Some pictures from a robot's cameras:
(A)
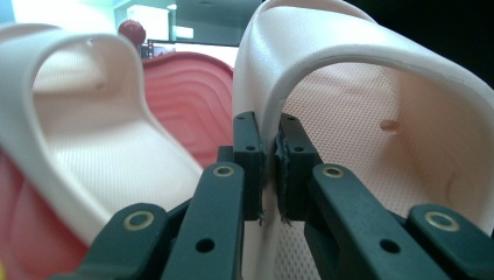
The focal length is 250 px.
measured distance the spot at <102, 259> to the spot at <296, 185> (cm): 6
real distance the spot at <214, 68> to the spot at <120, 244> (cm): 35
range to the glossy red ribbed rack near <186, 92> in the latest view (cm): 32
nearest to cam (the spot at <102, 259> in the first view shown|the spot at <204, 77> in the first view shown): spot at <102, 259> in the first view shown
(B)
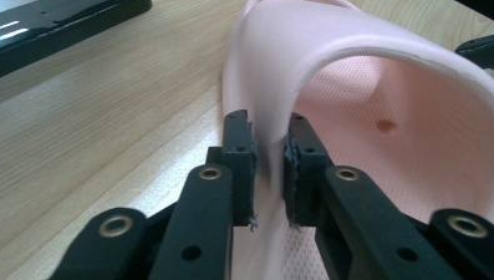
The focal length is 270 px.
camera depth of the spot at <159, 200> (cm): 12
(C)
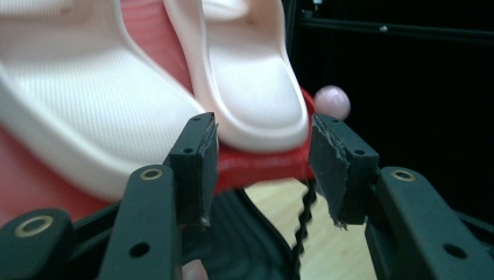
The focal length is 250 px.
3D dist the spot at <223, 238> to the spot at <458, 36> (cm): 92
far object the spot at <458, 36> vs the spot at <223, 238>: spot at <458, 36>
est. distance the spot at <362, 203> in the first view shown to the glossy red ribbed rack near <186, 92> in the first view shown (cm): 29
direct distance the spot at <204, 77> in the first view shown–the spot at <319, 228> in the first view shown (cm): 31
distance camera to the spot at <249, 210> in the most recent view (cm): 39
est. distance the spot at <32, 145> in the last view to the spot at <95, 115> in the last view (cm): 4
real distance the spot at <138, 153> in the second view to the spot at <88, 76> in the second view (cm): 6
